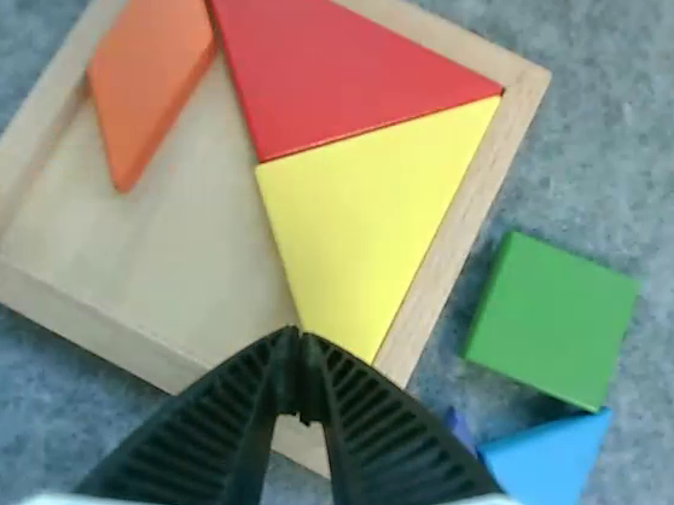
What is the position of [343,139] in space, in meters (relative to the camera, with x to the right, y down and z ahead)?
(0.002, -0.030, 0.143)

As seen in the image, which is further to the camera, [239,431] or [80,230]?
[80,230]

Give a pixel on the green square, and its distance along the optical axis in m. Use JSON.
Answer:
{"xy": [552, 314], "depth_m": 0.138}

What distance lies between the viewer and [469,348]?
0.137 metres

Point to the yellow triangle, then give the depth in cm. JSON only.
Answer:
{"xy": [371, 218], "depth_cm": 14.0}

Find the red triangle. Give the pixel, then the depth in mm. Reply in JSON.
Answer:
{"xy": [323, 61], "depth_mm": 145}

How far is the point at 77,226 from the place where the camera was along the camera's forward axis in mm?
144

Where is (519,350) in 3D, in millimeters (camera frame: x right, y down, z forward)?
(46, 24, 137)

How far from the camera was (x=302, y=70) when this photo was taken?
5.69 inches

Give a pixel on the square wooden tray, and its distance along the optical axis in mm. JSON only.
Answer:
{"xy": [513, 133], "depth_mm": 146}

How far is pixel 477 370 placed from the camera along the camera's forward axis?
0.145 m

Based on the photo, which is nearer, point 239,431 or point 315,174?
point 239,431

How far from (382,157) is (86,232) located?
3.17 inches

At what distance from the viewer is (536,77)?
14.8 cm

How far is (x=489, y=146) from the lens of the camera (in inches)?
5.70

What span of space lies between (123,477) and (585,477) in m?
0.109

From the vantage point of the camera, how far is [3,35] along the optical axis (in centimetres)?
15.3

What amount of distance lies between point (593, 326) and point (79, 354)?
0.131 meters

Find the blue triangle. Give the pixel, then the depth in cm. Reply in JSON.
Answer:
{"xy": [540, 465], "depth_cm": 13.4}

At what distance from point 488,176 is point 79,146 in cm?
11.0

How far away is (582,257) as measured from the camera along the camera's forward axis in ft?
0.460

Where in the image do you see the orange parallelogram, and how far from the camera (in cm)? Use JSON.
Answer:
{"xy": [147, 67], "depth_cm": 14.3}
